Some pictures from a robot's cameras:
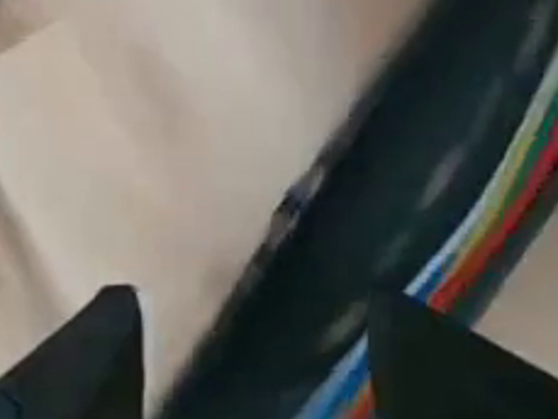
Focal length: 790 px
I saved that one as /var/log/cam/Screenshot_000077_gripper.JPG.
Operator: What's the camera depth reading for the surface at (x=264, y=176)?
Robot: Depth: 23.0 centimeters.
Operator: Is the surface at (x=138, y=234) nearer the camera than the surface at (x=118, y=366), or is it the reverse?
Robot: Pretty sure it's the surface at (x=118, y=366).
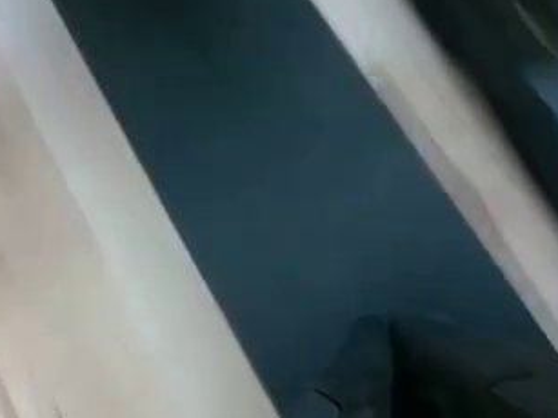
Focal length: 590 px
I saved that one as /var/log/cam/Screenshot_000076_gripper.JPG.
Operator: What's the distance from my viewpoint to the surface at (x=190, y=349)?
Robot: The camera is 13.5 centimeters from the surface at (x=190, y=349).
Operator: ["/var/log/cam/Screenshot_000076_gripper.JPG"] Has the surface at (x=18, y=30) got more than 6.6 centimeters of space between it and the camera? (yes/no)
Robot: yes
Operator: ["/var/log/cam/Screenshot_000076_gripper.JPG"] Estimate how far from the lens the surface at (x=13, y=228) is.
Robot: It's 14.9 centimeters away.
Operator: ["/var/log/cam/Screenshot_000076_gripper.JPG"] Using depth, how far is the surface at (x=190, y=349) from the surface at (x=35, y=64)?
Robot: That's roughly 8.3 centimeters.
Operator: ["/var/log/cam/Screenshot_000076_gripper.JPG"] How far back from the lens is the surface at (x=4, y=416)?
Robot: I'd say 14.3 centimeters.
